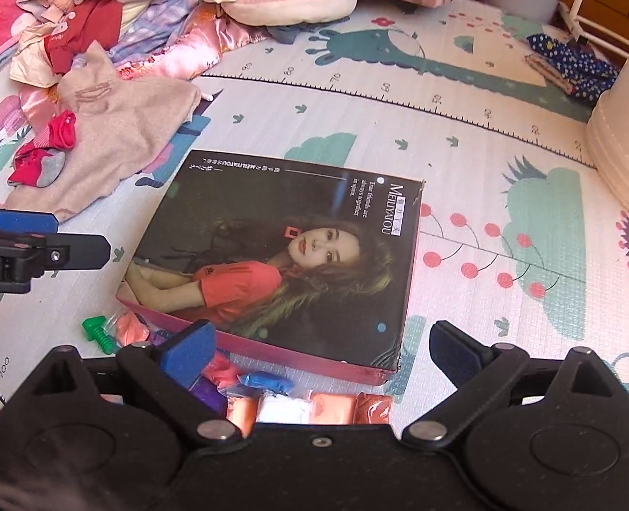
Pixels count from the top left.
the point at (140,251) depth value ... 0.350 m.
farther object (the point at (320,277) | the point at (85,178)) ... The point at (85,178).
Distance (the point at (140,251), the point at (320,277)) ... 0.194 m.
the point at (544,184) rearward offset from the point at (373,447) ... 0.441 m.
depth of the point at (542,144) ... 0.538 m.
